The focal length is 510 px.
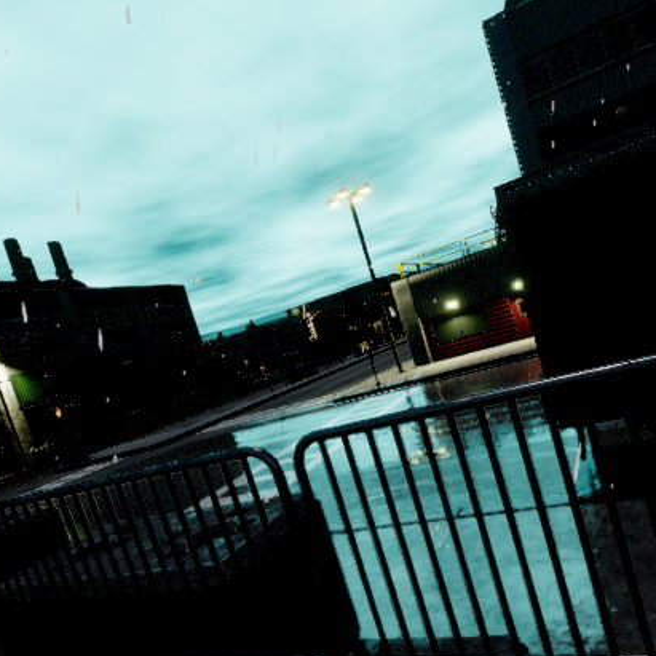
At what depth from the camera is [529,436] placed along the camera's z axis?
32.1 feet

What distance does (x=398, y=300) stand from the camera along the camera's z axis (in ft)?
92.9

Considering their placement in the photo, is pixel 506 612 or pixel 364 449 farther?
pixel 364 449

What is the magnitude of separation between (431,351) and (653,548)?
23.8m

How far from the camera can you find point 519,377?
54.8 ft

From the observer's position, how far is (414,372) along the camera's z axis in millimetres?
25834

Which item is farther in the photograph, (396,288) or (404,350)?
(404,350)

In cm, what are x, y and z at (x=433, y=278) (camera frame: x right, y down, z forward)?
(577, -245, 2753)

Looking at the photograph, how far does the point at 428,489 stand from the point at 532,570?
4.03m

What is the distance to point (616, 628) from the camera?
347 centimetres

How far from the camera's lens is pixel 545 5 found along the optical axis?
950 inches

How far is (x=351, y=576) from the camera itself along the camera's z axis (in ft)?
18.6

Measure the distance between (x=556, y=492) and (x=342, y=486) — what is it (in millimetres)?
4794

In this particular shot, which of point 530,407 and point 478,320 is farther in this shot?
point 478,320

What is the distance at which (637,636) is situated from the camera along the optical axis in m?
3.32

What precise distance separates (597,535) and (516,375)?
12913 millimetres

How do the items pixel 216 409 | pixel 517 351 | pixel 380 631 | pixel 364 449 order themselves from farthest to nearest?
pixel 216 409 > pixel 517 351 > pixel 364 449 > pixel 380 631

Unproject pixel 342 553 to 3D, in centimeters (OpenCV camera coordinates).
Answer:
(21, 299, 642)

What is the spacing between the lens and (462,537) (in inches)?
227

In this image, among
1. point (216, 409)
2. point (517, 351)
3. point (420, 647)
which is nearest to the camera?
point (420, 647)

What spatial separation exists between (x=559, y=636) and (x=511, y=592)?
0.76m

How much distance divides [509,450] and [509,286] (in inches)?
711

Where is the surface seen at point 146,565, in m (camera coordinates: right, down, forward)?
(-0.74, 0.99, 2.07)
